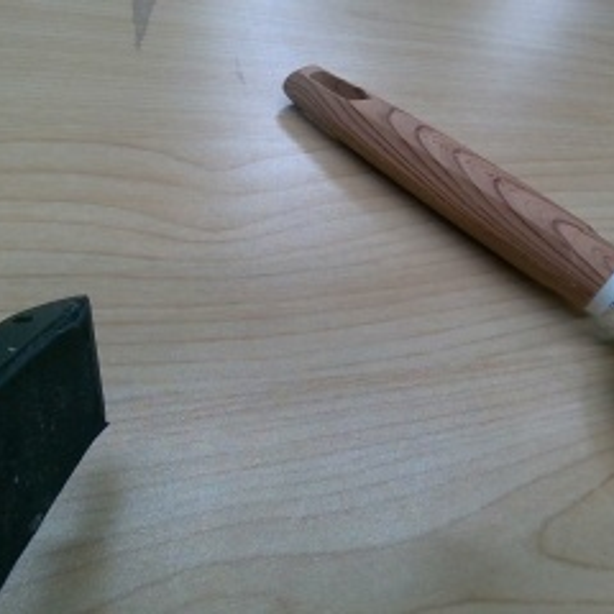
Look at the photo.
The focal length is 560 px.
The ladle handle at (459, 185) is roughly 0.02 m across.
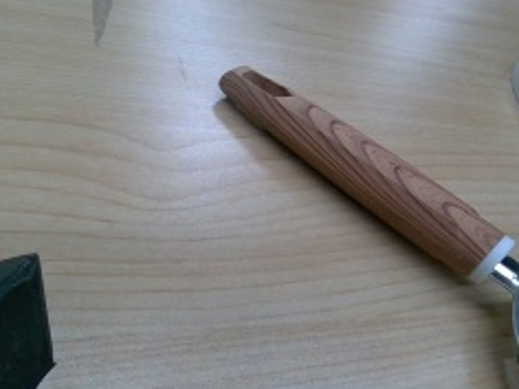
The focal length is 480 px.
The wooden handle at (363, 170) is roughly 0.02 m across.
